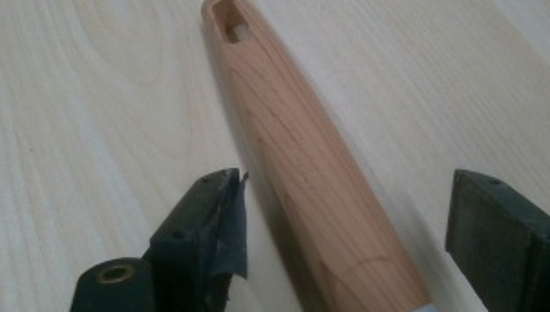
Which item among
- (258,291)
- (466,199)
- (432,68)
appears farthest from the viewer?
(432,68)

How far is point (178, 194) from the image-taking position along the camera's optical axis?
12.2 centimetres

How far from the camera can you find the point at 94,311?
0.181 ft

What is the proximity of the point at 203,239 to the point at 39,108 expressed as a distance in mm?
100

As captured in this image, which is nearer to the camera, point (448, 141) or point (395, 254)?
point (395, 254)

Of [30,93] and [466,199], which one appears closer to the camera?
[466,199]

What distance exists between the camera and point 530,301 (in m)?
0.060

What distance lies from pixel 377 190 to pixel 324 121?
2.9cm

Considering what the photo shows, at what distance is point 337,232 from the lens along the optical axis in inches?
3.66

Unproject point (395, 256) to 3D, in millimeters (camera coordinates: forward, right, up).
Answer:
(90, 28, -23)

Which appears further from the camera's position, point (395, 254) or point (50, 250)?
point (50, 250)

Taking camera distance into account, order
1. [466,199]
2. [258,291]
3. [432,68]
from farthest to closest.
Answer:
[432,68] > [258,291] > [466,199]

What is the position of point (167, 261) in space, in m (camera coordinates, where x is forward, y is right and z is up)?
(0.064, -0.017, -0.017)

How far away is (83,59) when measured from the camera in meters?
0.144

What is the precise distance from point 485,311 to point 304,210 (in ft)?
0.194

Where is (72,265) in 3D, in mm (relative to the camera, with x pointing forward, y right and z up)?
(116, -57, -31)

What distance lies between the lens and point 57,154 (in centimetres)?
13.0

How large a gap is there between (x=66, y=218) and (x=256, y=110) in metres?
0.065

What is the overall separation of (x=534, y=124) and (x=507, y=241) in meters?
0.078

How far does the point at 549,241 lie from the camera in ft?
0.187

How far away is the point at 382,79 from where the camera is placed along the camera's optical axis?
0.443ft

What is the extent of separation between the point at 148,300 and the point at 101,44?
116 millimetres

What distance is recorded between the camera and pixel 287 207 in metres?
0.100
